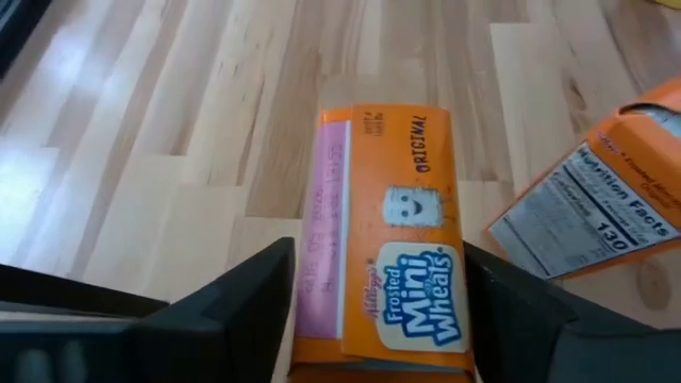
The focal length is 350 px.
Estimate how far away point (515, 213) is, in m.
0.164
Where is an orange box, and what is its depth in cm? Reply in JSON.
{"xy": [592, 219], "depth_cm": 12.1}
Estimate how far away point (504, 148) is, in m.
0.229
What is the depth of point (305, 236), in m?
0.084
